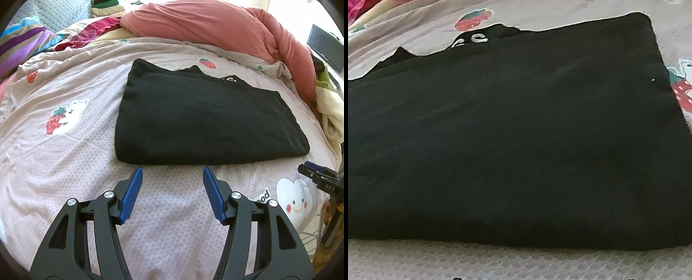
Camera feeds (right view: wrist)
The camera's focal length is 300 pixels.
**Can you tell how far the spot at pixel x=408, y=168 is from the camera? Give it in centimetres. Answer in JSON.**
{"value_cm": 17}

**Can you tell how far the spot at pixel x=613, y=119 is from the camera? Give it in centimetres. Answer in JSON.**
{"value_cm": 16}

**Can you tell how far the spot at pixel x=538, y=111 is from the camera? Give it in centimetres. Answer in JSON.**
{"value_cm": 18}

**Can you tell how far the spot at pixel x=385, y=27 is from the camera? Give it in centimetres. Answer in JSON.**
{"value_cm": 47}

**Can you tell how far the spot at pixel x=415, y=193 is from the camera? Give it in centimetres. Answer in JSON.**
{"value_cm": 16}

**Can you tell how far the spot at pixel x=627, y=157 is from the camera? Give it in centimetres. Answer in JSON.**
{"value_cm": 14}

